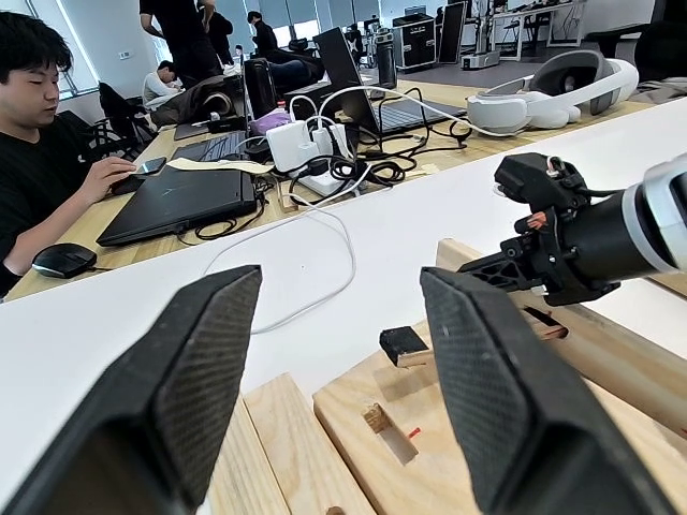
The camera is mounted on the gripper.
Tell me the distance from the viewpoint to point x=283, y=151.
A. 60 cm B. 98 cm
A.
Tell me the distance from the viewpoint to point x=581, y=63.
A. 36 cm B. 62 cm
B.
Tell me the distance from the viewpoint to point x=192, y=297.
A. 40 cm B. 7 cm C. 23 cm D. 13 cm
B.
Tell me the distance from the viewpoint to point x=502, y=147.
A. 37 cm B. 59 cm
B.
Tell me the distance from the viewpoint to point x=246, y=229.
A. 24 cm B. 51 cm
B.
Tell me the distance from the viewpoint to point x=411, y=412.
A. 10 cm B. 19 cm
B.
